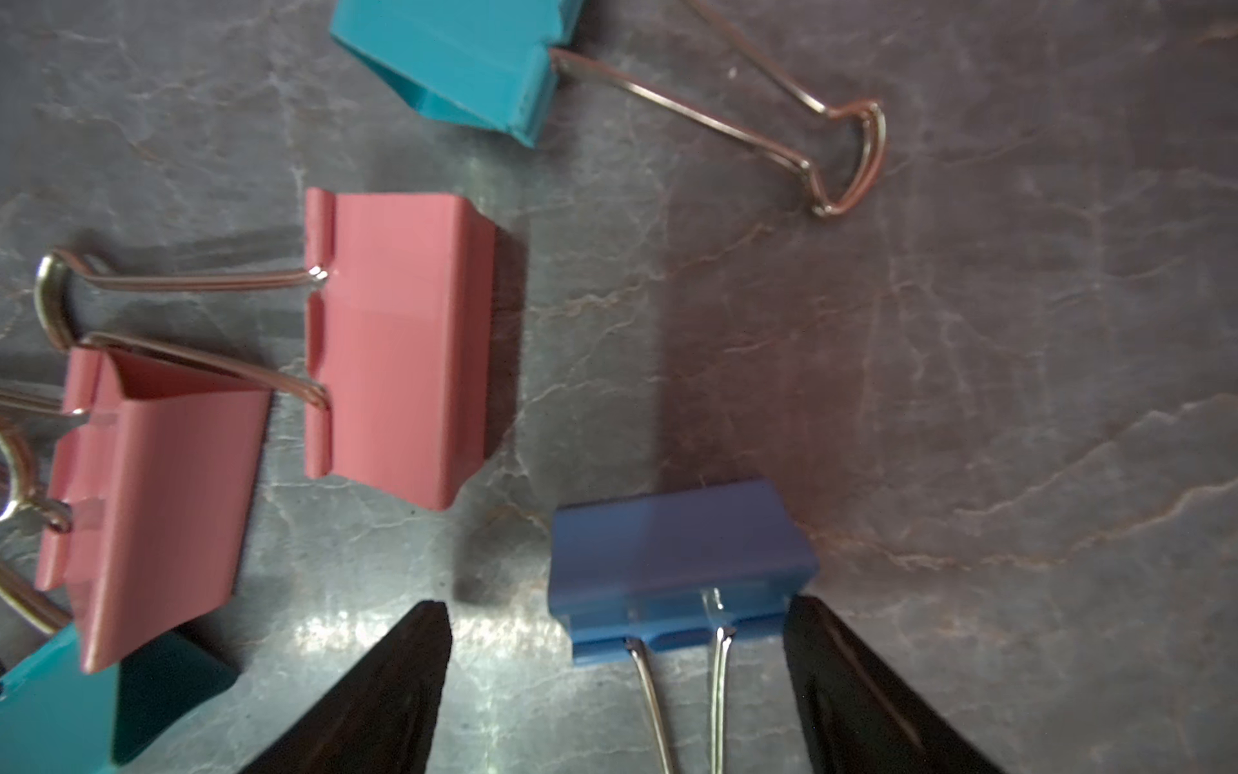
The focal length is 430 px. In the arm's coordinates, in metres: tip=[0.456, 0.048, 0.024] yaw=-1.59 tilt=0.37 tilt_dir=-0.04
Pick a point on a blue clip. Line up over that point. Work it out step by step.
Blue clip: pixel (675, 562)
Where the gripper would land: (613, 629)
Gap right in the image ≈ 0.012 m
Gap up in the image ≈ 0.019 m
Image right, in the arm's axes = (cos(yaw), sin(yaw)) = (cos(-1.59), sin(-1.59)) = (-0.019, -1.000)
Image up, in the arm's axes = (-sin(yaw), cos(yaw)) = (1.000, -0.019)
Move = gap right · image right + gap up · image up = 0.012 · (-0.019, -1.000) + 0.019 · (1.000, -0.019) = (0.019, -0.012) m
New position = tip + move = (0.456, 0.048) + (0.019, -0.012) = (0.475, 0.036) m
Length of the move = √(0.019² + (-0.012)²) = 0.022 m
Already lined up (within 0.02 m)? 0.022 ≥ 0.02, so no
